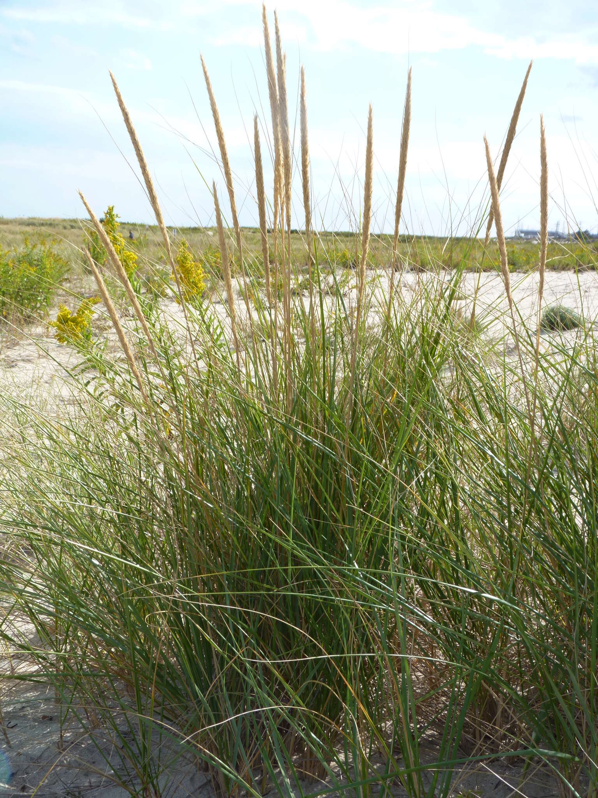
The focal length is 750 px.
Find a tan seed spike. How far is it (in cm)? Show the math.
Location: (277, 172)
Edges: (264, 3), (274, 383)
Apparent size = √((274 - 264)² + (383 - 3)²) = 380 px
Physical size ≈ 48.2 cm
Depth = focal length × physical size / apparent size = 750 × 48.2 / 380 = 95.1 cm
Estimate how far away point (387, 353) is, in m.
1.145
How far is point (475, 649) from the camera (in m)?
0.924
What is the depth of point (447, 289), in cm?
121.2
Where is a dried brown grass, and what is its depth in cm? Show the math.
Location: (363, 254)
Edges: (346, 443), (370, 105)
Apparent size = √((370 - 346)² + (443 - 105)²) = 339 px
Physical size ≈ 45.1 cm
Depth = focal length × physical size / apparent size = 750 × 45.1 / 339 = 99.8 cm
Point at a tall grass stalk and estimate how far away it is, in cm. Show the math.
Location: (498, 180)
Edges: (472, 326), (532, 60)
Apparent size = √((532 - 472)² + (326 - 60)²) = 273 px
Physical size ≈ 40.2 cm
Depth = focal length × physical size / apparent size = 750 × 40.2 / 273 = 110.4 cm
